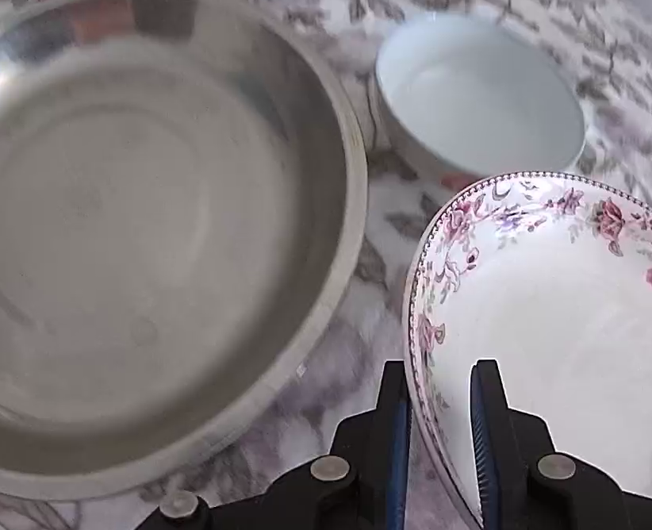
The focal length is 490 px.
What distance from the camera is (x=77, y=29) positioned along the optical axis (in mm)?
214

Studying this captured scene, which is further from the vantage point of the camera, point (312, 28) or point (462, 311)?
point (312, 28)

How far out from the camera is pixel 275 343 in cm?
16.1

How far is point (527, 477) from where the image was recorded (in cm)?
7.3

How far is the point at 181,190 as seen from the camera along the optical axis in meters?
0.21

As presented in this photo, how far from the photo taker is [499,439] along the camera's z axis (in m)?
0.09

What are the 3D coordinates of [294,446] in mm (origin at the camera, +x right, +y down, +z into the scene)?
(-15, 75, 194)

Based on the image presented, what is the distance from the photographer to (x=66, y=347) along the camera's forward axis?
0.17 m

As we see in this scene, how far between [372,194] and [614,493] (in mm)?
202

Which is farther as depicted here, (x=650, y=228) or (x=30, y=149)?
(x=30, y=149)

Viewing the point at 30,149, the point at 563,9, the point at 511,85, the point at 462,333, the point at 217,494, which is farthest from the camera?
the point at 563,9

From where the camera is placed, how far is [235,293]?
0.19 meters

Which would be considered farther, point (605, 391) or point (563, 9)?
point (563, 9)

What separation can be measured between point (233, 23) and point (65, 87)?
0.314 ft

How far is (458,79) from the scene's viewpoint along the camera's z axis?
25.5 cm

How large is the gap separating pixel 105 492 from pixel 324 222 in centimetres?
12.3

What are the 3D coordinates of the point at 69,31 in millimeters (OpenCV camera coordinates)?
(-144, -118, 212)

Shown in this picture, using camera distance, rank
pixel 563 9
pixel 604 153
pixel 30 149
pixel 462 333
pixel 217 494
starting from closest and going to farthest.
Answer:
pixel 462 333, pixel 217 494, pixel 30 149, pixel 604 153, pixel 563 9

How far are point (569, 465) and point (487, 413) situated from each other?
0.03 meters

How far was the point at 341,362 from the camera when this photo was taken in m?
0.21

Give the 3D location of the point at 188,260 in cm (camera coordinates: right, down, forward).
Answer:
(-5.7, -0.1, 19.5)

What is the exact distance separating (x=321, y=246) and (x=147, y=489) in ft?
0.41

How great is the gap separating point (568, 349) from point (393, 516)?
0.13 metres
